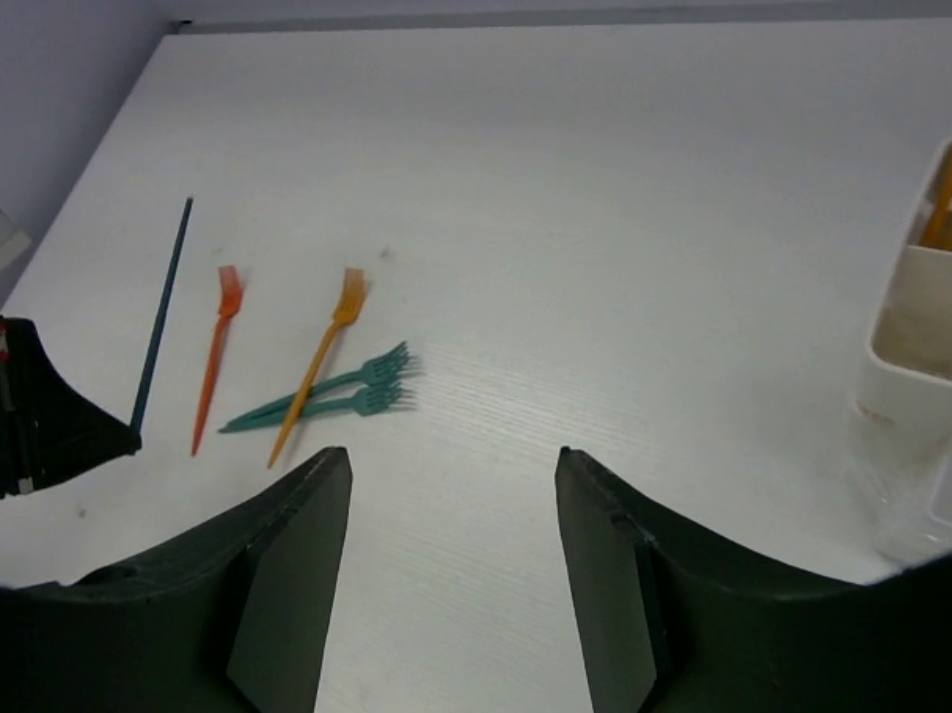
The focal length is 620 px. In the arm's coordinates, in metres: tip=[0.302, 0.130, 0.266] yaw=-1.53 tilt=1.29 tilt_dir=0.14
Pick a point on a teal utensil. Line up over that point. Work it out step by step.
Teal utensil: at (369, 401)
Where the gripper would land: (608, 573)
Gap right in the picture ≈ -0.167 m
Gap up in the picture ≈ 0.136 m
Picture right, in the arm's axes = (cos(yaw), sin(yaw)) = (cos(-1.53), sin(-1.53)) = (0.041, -0.999)
Picture up, in the arm's axes = (-sin(yaw), cos(yaw)) = (0.999, 0.041)
Move = gap right × picture right + gap up × picture up = -0.167 × (0.041, -0.999) + 0.136 × (0.999, 0.041) = (0.129, 0.172) m
Target = tip + move = (0.302, 0.130) + (0.129, 0.172) = (0.431, 0.302) m
Distance to move = √(0.129² + 0.172²) = 0.215 m
Lined up to begin with (within 0.02 m)? 0.215 ≥ 0.02, so no
